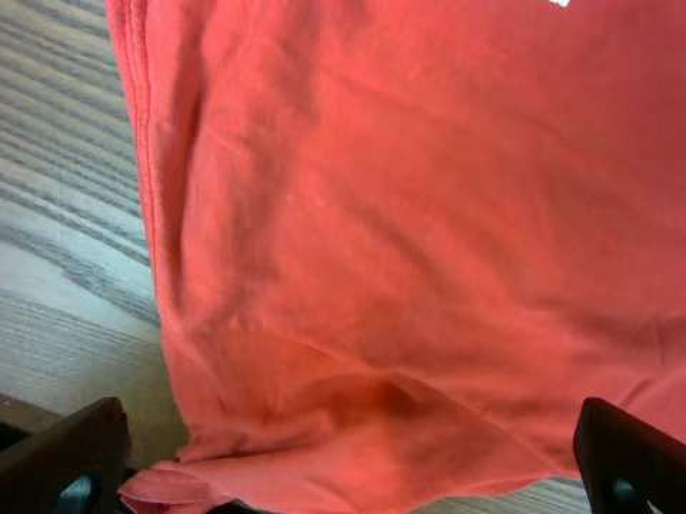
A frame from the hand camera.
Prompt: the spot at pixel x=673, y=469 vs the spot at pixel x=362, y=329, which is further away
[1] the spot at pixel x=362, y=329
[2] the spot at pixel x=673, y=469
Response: 1

